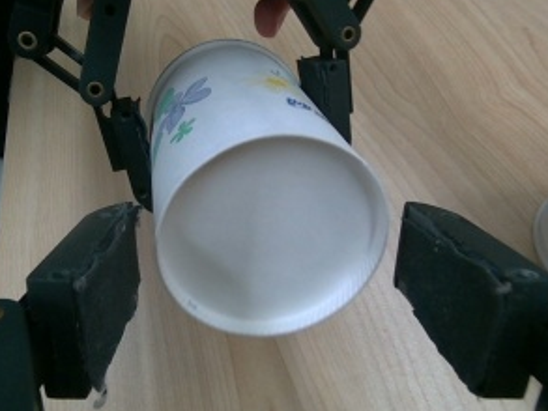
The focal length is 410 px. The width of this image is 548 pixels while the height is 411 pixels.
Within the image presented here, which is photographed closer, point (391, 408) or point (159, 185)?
point (159, 185)

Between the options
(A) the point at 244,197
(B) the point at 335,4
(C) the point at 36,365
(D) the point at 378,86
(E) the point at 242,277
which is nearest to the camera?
(C) the point at 36,365

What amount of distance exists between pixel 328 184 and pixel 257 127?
0.102ft

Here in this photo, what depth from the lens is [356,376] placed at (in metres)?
0.17

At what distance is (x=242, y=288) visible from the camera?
10.9 cm

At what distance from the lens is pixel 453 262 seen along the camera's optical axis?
81 mm

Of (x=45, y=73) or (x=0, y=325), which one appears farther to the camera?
(x=45, y=73)

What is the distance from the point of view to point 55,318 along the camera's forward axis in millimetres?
63

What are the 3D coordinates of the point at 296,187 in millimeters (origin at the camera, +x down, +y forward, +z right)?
(-4, 101, 5)

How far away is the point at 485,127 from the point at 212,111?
19.7 centimetres

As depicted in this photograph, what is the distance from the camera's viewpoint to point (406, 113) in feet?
0.81

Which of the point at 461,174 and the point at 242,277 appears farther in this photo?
the point at 461,174

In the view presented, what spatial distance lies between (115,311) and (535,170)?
218 mm

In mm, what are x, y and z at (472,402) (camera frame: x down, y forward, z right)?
(76, 162, 75)

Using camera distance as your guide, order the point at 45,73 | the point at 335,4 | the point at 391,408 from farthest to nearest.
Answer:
the point at 45,73
the point at 391,408
the point at 335,4

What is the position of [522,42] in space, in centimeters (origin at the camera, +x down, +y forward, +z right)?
(-10.3, 27.0, 15.5)

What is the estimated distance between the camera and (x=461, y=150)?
0.748ft

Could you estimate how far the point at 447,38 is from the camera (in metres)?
0.28

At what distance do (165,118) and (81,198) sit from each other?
15.4 centimetres

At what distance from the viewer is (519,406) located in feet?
0.52

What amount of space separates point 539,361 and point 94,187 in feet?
0.74

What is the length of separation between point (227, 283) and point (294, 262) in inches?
0.74

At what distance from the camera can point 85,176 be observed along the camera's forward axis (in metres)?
0.24
